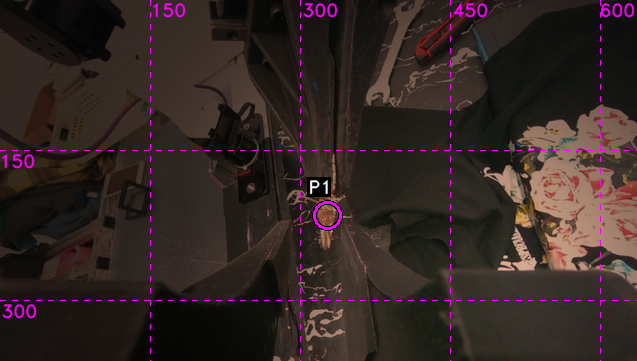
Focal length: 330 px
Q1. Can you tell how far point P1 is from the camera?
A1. 142mm

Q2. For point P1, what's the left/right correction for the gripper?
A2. 6mm right

